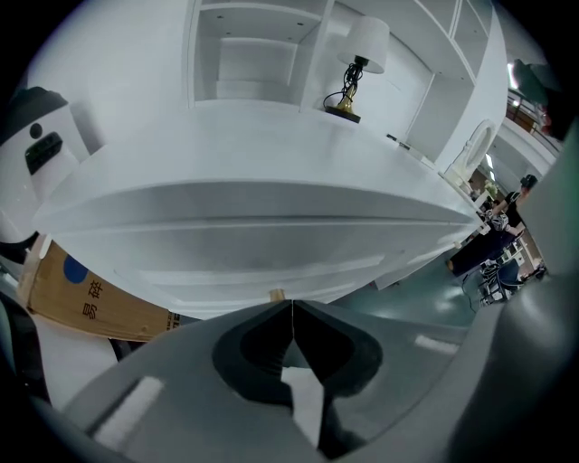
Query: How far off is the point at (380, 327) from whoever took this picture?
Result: approx. 5.2 cm
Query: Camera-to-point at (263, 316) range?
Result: approx. 7.5 cm
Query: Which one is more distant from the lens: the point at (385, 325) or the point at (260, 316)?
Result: the point at (260, 316)
